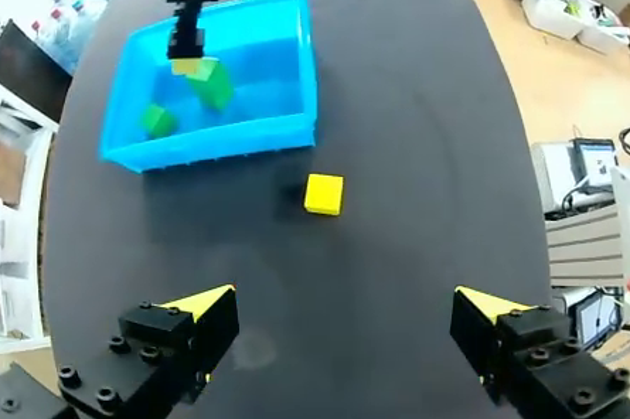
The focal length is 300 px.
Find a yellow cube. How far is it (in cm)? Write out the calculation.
Location: (324, 187)
Edges: (322, 212), (325, 174)
Size in pixels = √((325 − 322)² + (212 − 174)²) = 38 px
True size ≈ 3.4 cm
Distance from the camera = focal length × true size ÷ size in pixels = 300 × 3.4 ÷ 38 = 26.8 cm
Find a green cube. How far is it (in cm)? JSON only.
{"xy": [211, 84], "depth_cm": 26.5}
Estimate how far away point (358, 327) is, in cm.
26.1
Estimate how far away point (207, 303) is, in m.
0.086
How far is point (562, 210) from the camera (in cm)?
74.1
